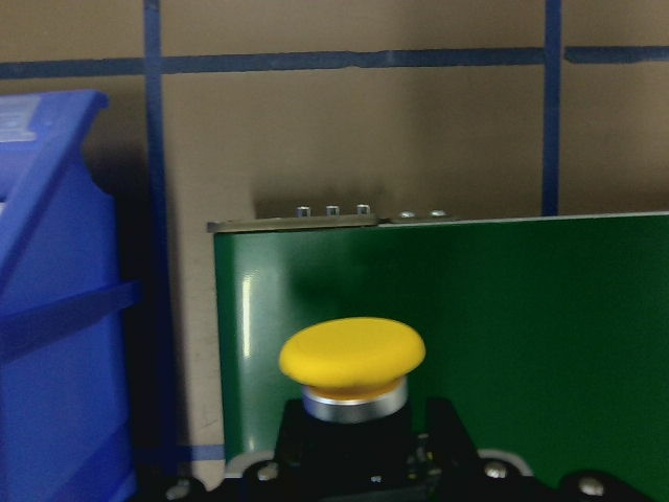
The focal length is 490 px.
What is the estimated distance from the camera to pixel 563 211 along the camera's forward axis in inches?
12.12

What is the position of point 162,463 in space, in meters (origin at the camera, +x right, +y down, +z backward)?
(-0.120, 0.141, -0.323)

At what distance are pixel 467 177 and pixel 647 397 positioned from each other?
0.505ft

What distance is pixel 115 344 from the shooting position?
11.61 inches

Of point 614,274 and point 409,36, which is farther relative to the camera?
point 409,36

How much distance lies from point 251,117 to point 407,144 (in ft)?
0.318

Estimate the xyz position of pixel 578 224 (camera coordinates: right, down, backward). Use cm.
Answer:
(11.6, -1.3, -24.0)

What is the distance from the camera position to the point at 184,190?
30.3cm

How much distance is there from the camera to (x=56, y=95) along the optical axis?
0.247 metres

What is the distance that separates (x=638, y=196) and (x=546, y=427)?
163 millimetres

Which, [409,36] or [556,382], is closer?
[556,382]

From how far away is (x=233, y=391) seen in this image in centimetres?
25.0

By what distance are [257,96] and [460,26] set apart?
130mm

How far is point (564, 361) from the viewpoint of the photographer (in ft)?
0.791

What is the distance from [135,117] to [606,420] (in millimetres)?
313

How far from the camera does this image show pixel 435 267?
9.42 inches

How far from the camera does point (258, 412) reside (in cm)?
24.9

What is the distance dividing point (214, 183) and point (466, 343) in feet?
0.580

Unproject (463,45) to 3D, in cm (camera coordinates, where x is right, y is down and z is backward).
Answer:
(7.3, -12.5, -29.7)

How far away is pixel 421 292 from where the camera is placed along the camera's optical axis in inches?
9.42
